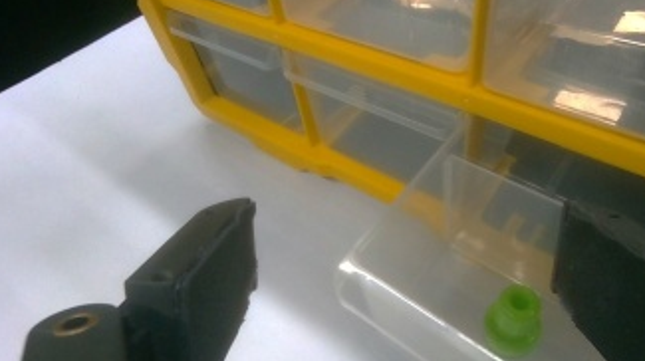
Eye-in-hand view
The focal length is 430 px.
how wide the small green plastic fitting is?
approximately 0.025 m
